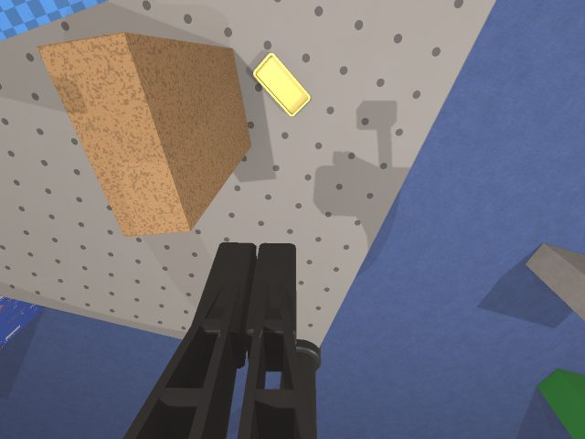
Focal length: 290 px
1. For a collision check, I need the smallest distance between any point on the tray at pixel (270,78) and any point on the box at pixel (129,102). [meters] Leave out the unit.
0.021
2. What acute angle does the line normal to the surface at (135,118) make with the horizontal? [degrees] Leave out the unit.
90
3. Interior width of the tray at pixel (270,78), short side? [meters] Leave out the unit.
0.030
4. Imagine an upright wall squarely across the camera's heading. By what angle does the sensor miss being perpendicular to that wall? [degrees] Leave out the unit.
29
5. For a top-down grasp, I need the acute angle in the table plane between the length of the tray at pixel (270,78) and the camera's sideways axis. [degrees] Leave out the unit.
46
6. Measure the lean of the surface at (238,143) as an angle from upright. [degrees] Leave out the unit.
0
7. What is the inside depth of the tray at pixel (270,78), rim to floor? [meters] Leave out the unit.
0.008
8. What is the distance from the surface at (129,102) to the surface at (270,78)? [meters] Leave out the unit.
0.234
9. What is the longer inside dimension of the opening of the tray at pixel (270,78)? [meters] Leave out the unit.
0.065
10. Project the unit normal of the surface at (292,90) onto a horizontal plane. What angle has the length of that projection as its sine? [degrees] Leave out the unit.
0
